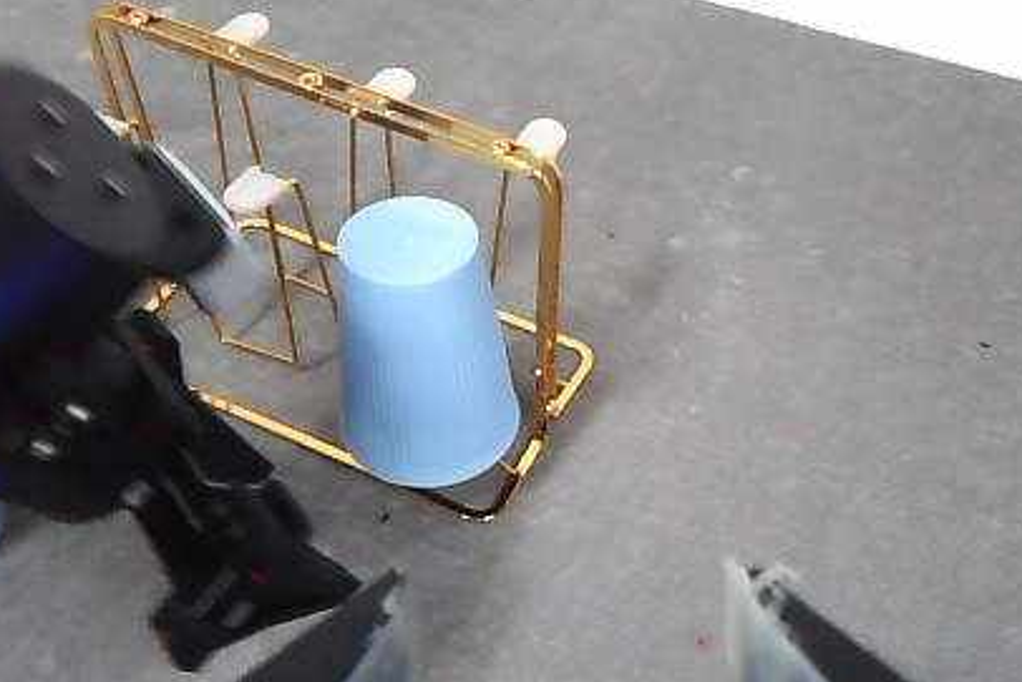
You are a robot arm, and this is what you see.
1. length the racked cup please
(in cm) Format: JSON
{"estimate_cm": 12.7}
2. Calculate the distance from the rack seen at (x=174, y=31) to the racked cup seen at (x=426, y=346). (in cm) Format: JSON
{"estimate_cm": 19.7}
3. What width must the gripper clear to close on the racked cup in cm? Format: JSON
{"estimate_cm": 6.8}
